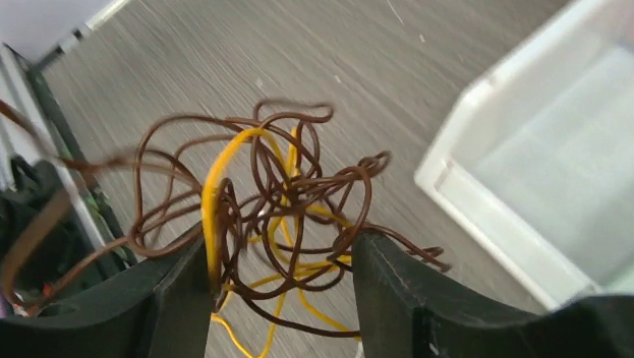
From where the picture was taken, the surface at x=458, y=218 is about 26 cm away.
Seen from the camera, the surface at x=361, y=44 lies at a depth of 37 cm.
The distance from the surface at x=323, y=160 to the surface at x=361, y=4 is 15 cm.
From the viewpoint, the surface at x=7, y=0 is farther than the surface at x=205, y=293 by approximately 36 cm.
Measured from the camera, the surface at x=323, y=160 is 33 cm away.
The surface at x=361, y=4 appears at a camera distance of 38 cm.
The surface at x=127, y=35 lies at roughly 46 cm from the camera.
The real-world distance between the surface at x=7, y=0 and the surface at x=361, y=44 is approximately 42 cm.
